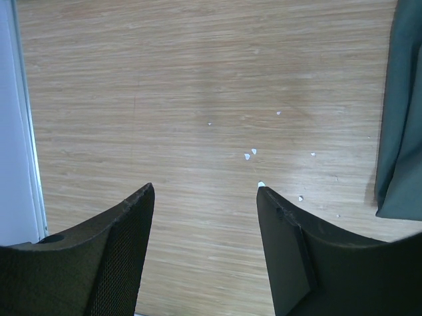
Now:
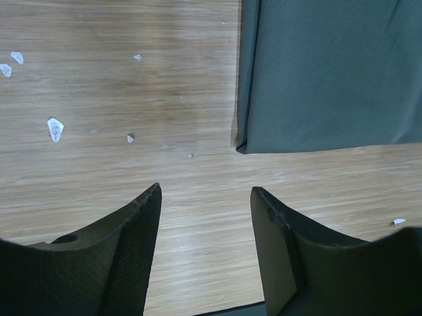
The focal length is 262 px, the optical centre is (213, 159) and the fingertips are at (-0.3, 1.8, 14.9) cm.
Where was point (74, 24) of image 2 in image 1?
[283, 137]
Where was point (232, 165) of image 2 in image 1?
[369, 229]
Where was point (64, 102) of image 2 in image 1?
[269, 174]
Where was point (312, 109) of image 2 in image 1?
out of view
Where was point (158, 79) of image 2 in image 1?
[323, 166]
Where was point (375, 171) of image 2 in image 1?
out of view
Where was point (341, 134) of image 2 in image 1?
out of view
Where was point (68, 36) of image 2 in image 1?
[280, 142]
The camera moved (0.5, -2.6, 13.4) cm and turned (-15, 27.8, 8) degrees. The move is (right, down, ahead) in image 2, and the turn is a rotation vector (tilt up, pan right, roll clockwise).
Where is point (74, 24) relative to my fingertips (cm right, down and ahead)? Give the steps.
Same point in image 1: (283, 137)
Lens distortion: small
Without the rotation = (283, 137) rotated by (15, -27.8, -8) degrees = (144, 63)
Disparity in x = 144 − 74 = 70 px
Pixels from centre = 144 − 213 = -69 px
Depth = (focal length × move right − pixels from centre × move ahead) ÷ disparity = (262 × 0.5 − (-69) × 13.4) ÷ 70 = (131 − (-924.6)) ÷ 70 = 1055.6 ÷ 70 = 15.1 cm
Right of the camera = (x − centre x) × depth ÷ focal length = (74 − 213) × 15.1 ÷ 262 = -8.0 cm
Down from the camera = (y − centre y) × depth ÷ focal length = (24 − 159) × 15.1 ÷ 262 = -7.8 cm
From the fingertips = (right, down, depth) − fingertips = (-8.0, -7.8, 15.1) − (-0.3, 1.8, 14.9) = (-7.7, -9.6, 0.2) cm
Between the fingers? no
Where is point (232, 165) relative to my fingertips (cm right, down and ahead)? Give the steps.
Same point in image 1: (369, 229)
Lens distortion: small
Without the rotation = (369, 229) rotated by (15, -27.8, -8) degrees = (227, 143)
Disparity in y = 143 − 165 = -22 px
Pixels from centre = 143 − 159 = -16 px
Depth = (focal length × move down − pixels from centre × move ahead) ÷ disparity = (262 × (-2.6) − (-16) × 13.4) ÷ (-22) = (-681.2 − (-214.4)) ÷ (-22) = -466.8 ÷ (-22) = 21.2 cm
Right of the camera = (x − centre x) × depth ÷ focal length = (232 − 213) × 21.2 ÷ 262 = 1.5 cm
Down from the camera = (y − centre y) × depth ÷ focal length = (165 − 159) × 21.2 ÷ 262 = 0.5 cm
From the fingertips = (right, down, depth) − fingertips = (1.5, 0.5, 21.2) − (-0.3, 1.8, 14.9) = (1.8, -1.3, 6.3) cm
Between the fingers? no
